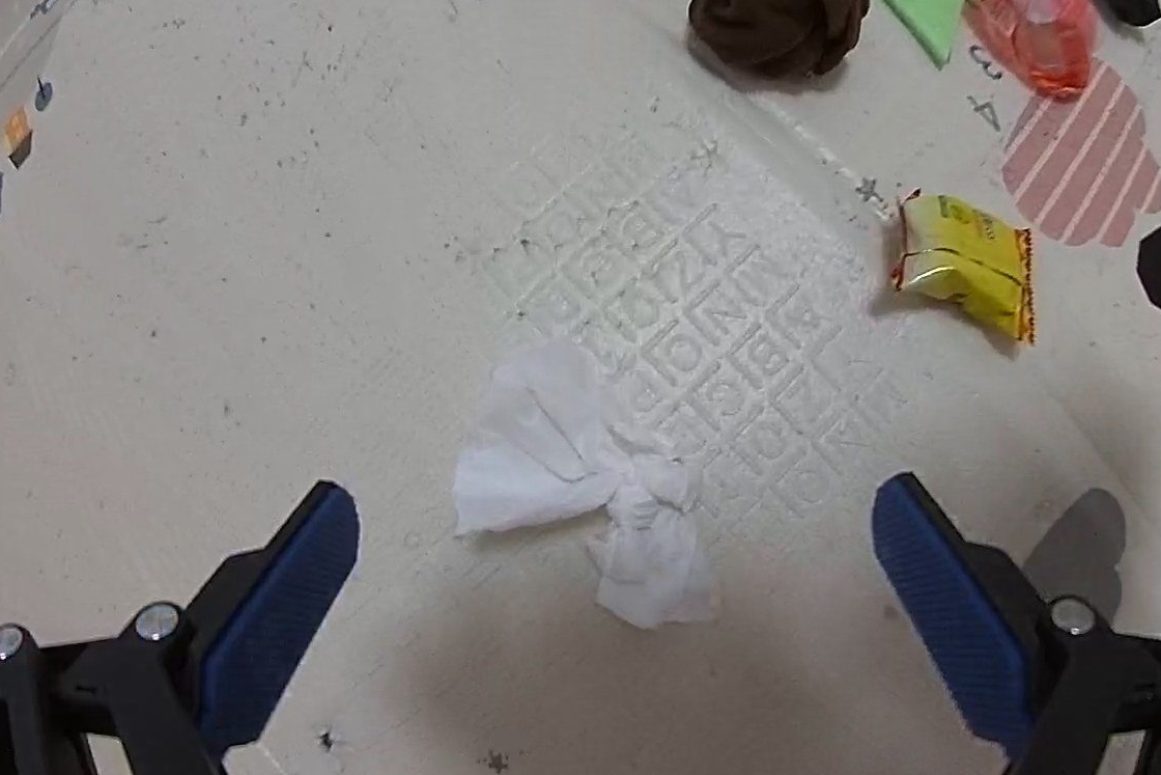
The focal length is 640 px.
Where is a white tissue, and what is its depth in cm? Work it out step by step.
Location: (556, 447)
Edge pixels: (476, 419), (696, 531)
Span in pixels = √((696 − 476)² + (531 − 419)²) = 247 px
Real span ≈ 9.3 cm
Depth = focal length × real span / span in pixels = 640 × 9.3 / 247 = 24.1 cm
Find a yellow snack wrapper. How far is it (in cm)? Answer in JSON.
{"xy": [970, 259], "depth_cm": 23.3}
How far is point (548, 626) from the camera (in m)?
0.23
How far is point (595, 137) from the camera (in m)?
0.28
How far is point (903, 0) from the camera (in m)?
0.30
